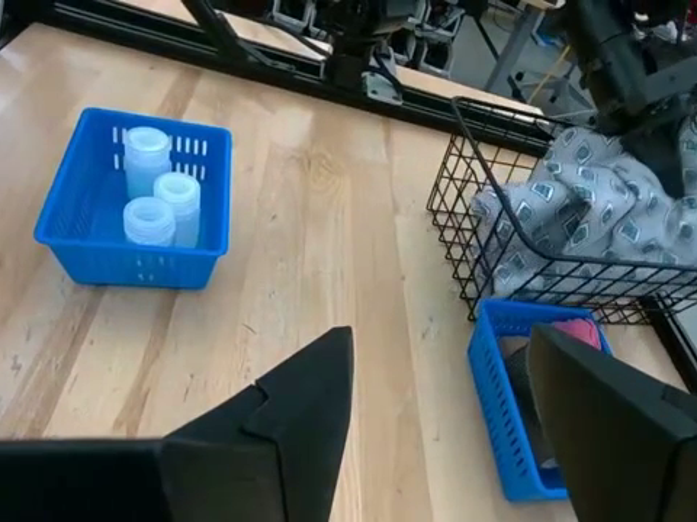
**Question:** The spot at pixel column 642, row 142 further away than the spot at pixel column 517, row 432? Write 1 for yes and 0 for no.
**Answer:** 1

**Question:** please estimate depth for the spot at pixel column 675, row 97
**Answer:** 345 mm

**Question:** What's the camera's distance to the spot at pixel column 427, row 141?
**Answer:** 634 mm

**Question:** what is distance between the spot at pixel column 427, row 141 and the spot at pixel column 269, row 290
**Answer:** 351 mm

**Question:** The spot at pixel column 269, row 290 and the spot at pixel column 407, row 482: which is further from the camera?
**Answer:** The spot at pixel column 269, row 290

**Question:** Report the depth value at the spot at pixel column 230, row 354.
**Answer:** 346 mm

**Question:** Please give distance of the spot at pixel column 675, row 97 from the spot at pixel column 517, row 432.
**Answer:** 288 mm

